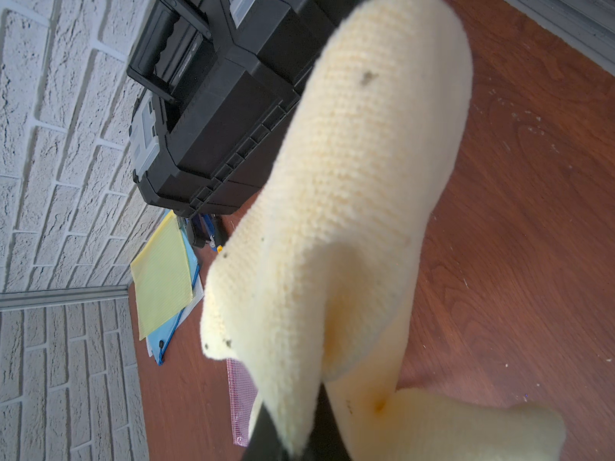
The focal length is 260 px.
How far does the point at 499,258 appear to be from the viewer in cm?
25.6

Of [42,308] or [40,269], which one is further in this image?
[42,308]

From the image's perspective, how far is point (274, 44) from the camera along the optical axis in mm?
253

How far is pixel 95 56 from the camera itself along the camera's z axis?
0.394 m

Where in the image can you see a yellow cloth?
(342, 200)

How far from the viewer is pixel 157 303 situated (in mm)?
737

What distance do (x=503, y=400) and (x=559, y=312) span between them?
3.61 inches

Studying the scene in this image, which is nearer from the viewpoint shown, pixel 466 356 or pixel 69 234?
pixel 466 356

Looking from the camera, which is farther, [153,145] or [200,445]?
[200,445]

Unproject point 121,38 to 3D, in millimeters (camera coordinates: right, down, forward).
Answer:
(-290, -279, 390)

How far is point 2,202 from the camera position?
1.667ft

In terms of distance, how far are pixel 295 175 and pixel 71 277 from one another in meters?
1.015

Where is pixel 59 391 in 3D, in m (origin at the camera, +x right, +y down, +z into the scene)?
(-0.701, 0.424, 0.715)

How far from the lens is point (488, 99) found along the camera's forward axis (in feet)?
0.877

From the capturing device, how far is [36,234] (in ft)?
1.964

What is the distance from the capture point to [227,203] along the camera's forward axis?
46.3 cm

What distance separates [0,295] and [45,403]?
1.060 feet

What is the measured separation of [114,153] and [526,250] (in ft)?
2.257
